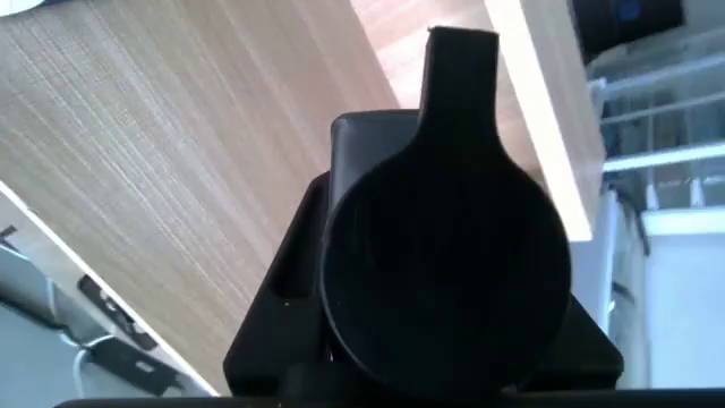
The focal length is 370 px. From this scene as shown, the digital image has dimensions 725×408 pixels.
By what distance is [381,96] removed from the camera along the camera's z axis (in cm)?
50.5

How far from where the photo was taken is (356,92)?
1.546ft
